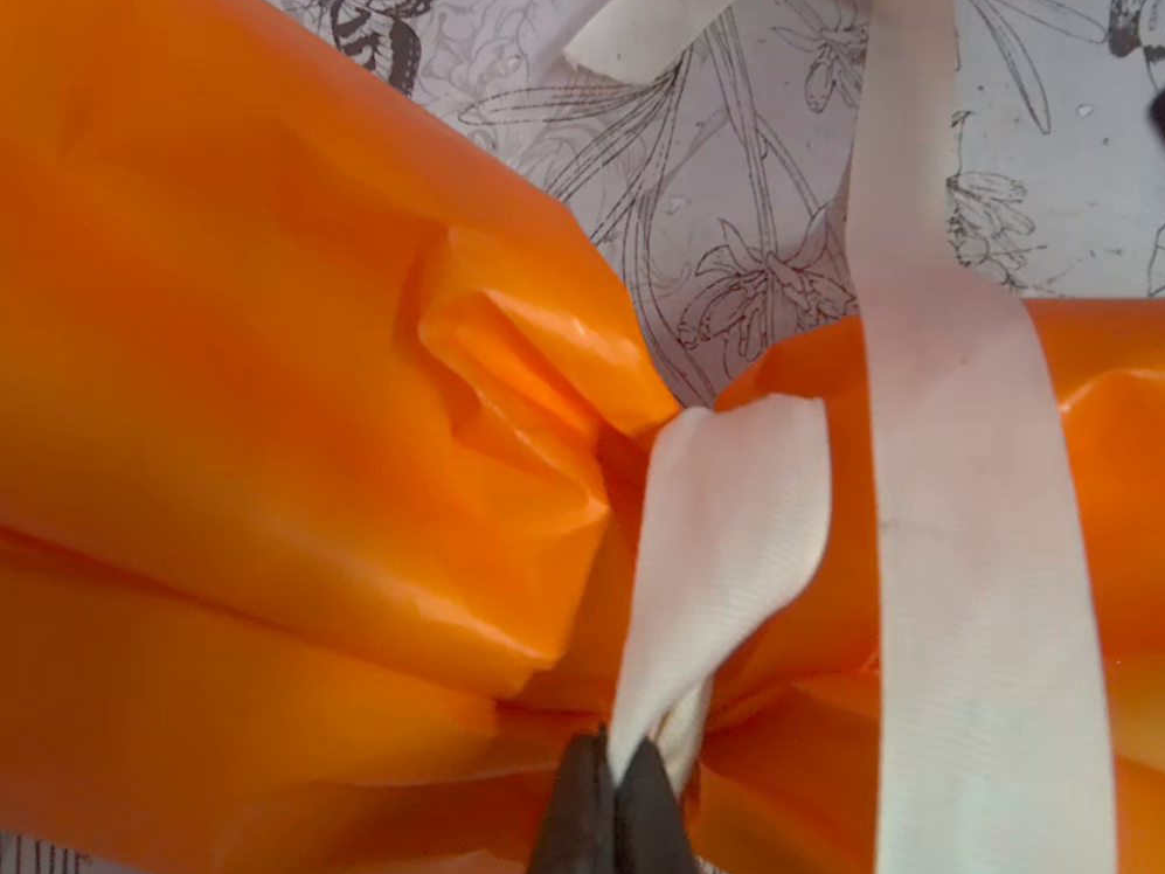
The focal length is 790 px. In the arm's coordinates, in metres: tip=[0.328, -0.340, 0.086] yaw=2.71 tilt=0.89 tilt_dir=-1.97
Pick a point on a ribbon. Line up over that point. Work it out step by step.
Ribbon: pixel (966, 501)
Where the gripper would land: (614, 761)
Error right in the picture: about 0.045 m
Error up in the picture: about 0.031 m
Picture right, in the arm's axes = (cos(yaw), sin(yaw)) = (cos(2.71), sin(2.71)) = (-0.908, 0.418)
Picture up, in the arm's axes = (-sin(yaw), cos(yaw)) = (-0.418, -0.908)
Move = error right * picture right + error up * picture up = 0.045 * (-0.908, 0.418) + 0.031 * (-0.418, -0.908) = (-0.054, -0.009) m
New position = tip + move = (0.328, -0.340) + (-0.054, -0.009) = (0.274, -0.349) m
Length of the move = sqrt((-0.054)^2 + (-0.009)^2) = 0.055 m
Already lined up (within 0.02 m)? 0.055 >= 0.02, so no
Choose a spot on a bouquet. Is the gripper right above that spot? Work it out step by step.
Bouquet: pixel (20, 262)
Where the gripper would land: (614, 761)
Error right in the picture: about -0.071 m
Error up in the picture: about 0.056 m
Picture right, in the arm's axes = (cos(yaw), sin(yaw)) = (cos(2.71), sin(2.71)) = (-0.908, 0.418)
Picture up, in the arm's axes = (-sin(yaw), cos(yaw)) = (-0.418, -0.908)
Move = error right * picture right + error up * picture up = -0.071 * (-0.908, 0.418) + 0.056 * (-0.418, -0.908) = (0.041, -0.081) m
New position = tip + move = (0.328, -0.340) + (0.041, -0.081) = (0.369, -0.421) m
Length of the move = sqrt(0.041^2 + (-0.081)^2) = 0.091 m
Lined up (within 0.02 m)? 0.091 >= 0.02, so no
